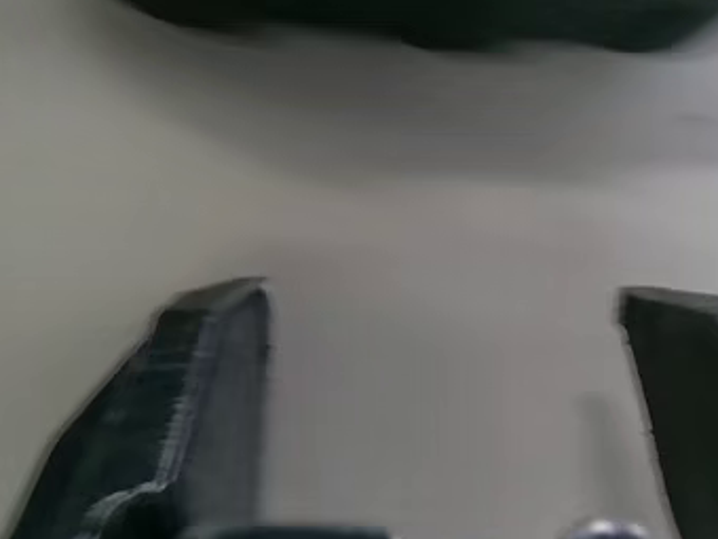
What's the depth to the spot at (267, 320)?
About 0.098 meters.
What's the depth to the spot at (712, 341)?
About 0.082 meters.
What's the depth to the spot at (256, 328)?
About 0.090 meters.
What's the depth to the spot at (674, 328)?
About 0.090 meters.
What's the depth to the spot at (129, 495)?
About 0.063 meters.
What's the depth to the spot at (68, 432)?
About 0.069 meters.
